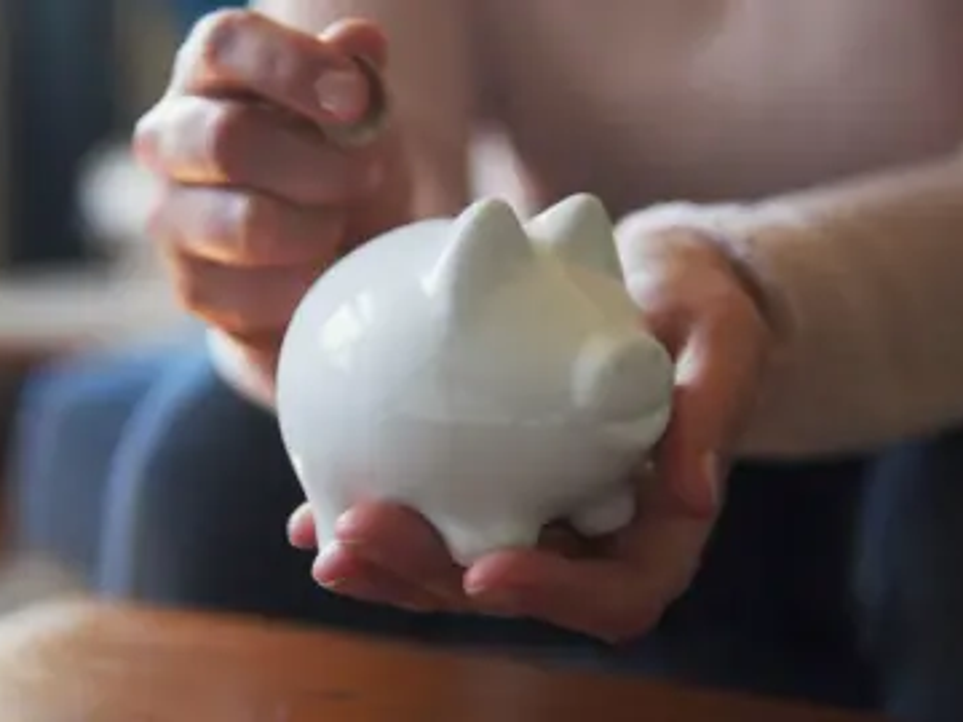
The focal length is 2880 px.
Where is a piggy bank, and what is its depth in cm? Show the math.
Location: (477, 378)
Edges: (276, 402), (667, 354)
Apparent span = sqrt((667 - 276)**2 + (402 - 354)**2) = 394 px
Actual span ~ 10.5 cm
Depth = focal length * actual span / apparent span = 2880 * 10.5 / 394 = 76.8 cm
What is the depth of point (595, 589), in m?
0.793
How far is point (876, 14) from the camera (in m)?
1.088
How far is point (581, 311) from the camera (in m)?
0.765
